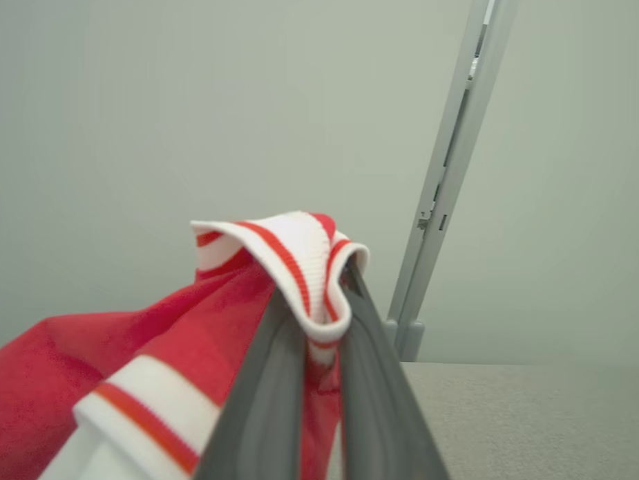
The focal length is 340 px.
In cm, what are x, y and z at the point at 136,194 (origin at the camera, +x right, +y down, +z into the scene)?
(-31.0, -7.8, 55.4)

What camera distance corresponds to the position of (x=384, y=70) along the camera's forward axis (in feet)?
1.783

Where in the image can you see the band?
[290,259]

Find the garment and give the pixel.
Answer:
(6, 399)

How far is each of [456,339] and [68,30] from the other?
0.929m

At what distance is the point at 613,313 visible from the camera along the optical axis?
2.757ft

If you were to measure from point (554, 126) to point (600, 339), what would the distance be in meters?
0.595

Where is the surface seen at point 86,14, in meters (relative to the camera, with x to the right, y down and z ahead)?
(-0.330, -0.319, 0.441)

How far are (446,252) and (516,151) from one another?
232mm

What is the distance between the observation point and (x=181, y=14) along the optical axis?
0.462 meters

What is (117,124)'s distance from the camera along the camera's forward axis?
507mm

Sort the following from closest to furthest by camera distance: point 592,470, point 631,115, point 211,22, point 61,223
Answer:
1. point 592,470
2. point 211,22
3. point 61,223
4. point 631,115

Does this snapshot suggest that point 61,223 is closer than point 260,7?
No

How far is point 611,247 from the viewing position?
2.487 ft

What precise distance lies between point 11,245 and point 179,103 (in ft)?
1.284

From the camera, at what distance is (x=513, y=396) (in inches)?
16.56

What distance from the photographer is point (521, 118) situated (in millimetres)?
612

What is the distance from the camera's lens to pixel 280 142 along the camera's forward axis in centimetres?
56.0

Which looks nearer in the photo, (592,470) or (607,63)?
(592,470)
